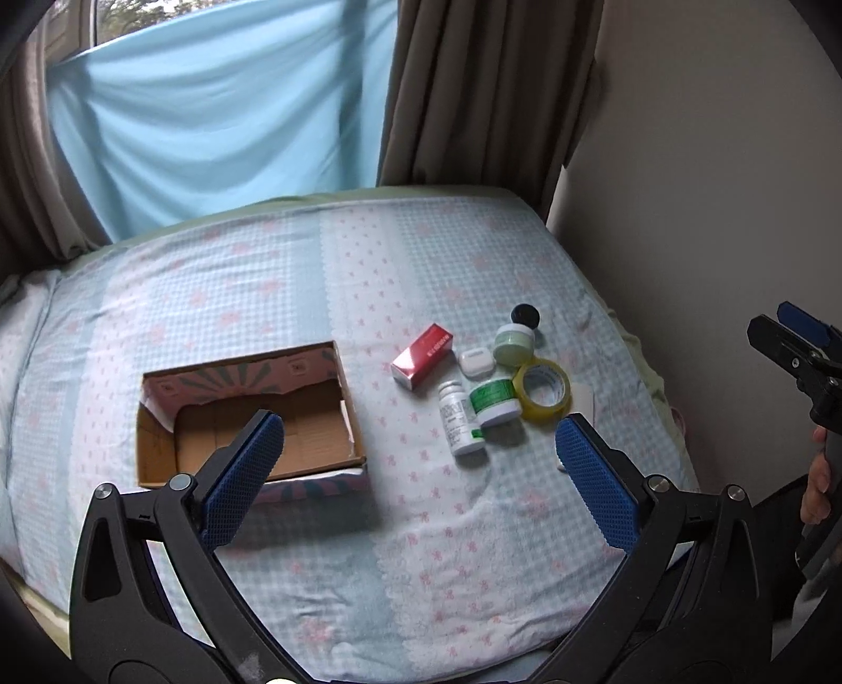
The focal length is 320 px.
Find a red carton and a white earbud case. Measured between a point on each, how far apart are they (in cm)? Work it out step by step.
Red carton: pixel (422, 355), depth ≈ 52.7 cm
White earbud case: pixel (477, 363), depth ≈ 56.6 cm
Offset in the image plane ≈ 9.8 cm
Depth offset = 56.6 − 52.7 = 3.9 cm
Total distance = √(offset in the image plane² + depth offset²) = √(9.8² + 3.9²) = 10.5 cm
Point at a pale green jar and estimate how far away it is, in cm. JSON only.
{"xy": [514, 343], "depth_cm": 53.4}
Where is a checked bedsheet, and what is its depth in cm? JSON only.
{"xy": [316, 295], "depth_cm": 63.9}
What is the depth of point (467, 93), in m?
0.70
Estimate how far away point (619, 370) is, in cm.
59.1
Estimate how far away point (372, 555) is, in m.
0.36
